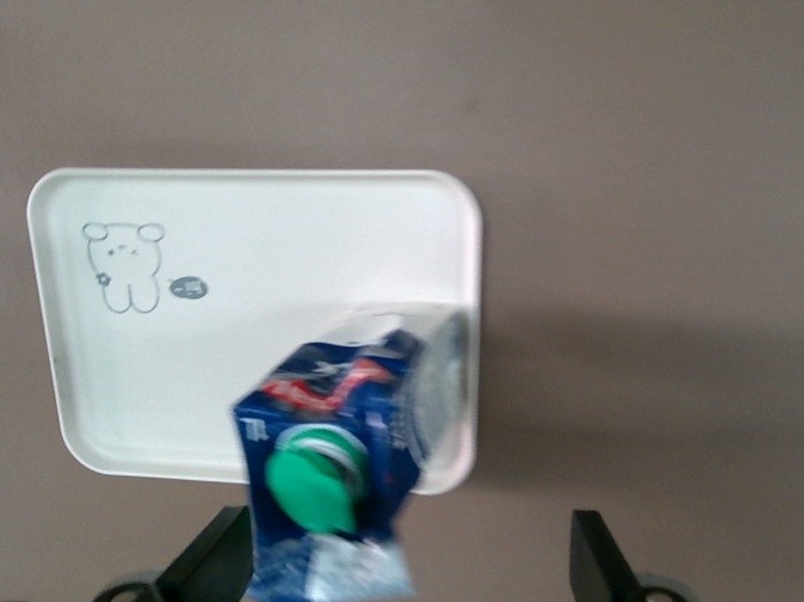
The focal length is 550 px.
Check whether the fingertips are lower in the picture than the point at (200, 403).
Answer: Yes.
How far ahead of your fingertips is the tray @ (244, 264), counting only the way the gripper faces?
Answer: For the fingertips to be even with the tray @ (244, 264), the arm must advance 0.22 m.
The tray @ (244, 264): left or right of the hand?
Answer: Relative to my fingers, the tray @ (244, 264) is on my left.
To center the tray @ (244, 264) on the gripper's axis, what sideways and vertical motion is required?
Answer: To center the tray @ (244, 264) on the tool axis, the gripper moves 0.13 m to the left and 0.08 m up.
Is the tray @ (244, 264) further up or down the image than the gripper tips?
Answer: The tray @ (244, 264) is further up in the image.
